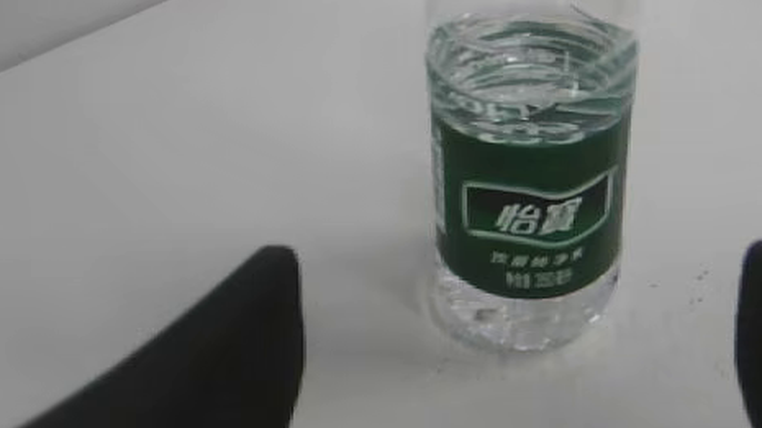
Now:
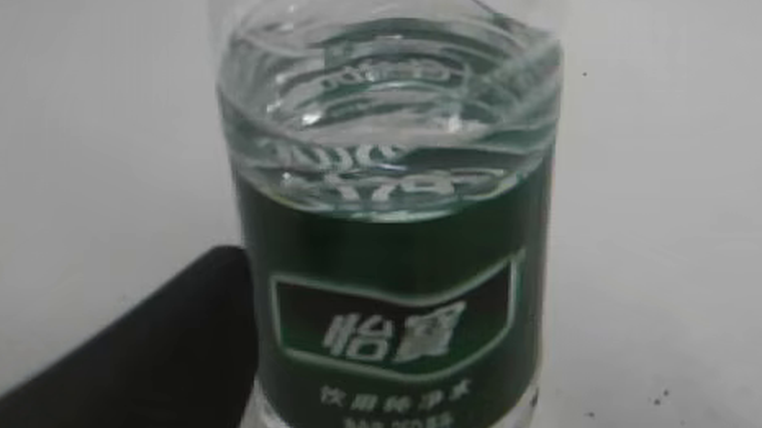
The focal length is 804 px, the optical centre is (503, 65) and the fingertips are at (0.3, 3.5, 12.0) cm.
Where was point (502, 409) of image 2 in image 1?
[600, 270]
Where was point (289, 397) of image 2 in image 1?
[467, 262]
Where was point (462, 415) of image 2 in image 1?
[578, 271]
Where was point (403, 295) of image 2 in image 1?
[546, 192]
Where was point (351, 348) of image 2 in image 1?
[513, 226]
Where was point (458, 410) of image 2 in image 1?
[575, 267]
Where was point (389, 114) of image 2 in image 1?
[532, 84]
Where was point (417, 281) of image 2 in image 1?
[554, 183]
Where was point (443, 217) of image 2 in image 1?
[571, 143]
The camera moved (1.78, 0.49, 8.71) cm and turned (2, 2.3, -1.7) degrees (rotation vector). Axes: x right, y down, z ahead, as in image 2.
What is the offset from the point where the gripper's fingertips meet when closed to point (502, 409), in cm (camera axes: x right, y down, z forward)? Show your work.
Same point in image 1: (600, 270)
Lens distortion: small
Without the rotation = (600, 270) rotated by (-2, -2.3, 1.7) degrees = (562, 302)
Parallax in y = 302 - 409 = -107 px
Pixels from centre = 302 - 65 = 237 px
Depth = (focal length * move down - pixels from centre * move ahead) / parallax = (804 * 0.49 - 237 * 8.71) / (-107) = (393.96 - 2064.27) / (-107) = -1670.31 / (-107) = 15.6 cm
Right of the camera = (x - centre x) * depth / focal length = (502 - 503) * 15.6 / 804 = 0.0 cm
Down from the camera = (y - centre y) * depth / focal length = (409 - 65) * 15.6 / 804 = 6.7 cm
From the fingertips = (right, down, depth) - fingertips = (0.0, 6.7, 15.6) - (0.3, 3.5, 12.0) = (-0.3, 3.2, 3.6) cm
If I closed now, would that point be between the fingertips? no
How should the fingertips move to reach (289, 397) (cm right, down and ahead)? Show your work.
Same point in image 1: (467, 262)
Lens distortion: small
Without the rotation = (467, 262) rotated by (-2, -2.3, 1.7) degrees = (428, 291)
Parallax in x = 428 - 289 = 139 px
Pixels from centre = 428 - 503 = -75 px
Depth = (focal length * move right - pixels from centre * move ahead) / parallax = (804 * 1.78 - (-75) * 8.71) / 139 = (1431.12 - (-653.25)) / 139 = 2084.37 / 139 = 15.0 cm
Right of the camera = (x - centre x) * depth / focal length = (289 - 503) * 15.0 / 804 = -4.0 cm
Down from the camera = (y - centre y) * depth / focal length = (397 - 65) * 15.0 / 804 = 6.2 cm
From the fingertips = (right, down, depth) - fingertips = (-4.0, 6.2, 15.0) - (0.3, 3.5, 12.0) = (-4.3, 2.7, 3.0) cm
If I closed now, would that point be between the fingertips? no
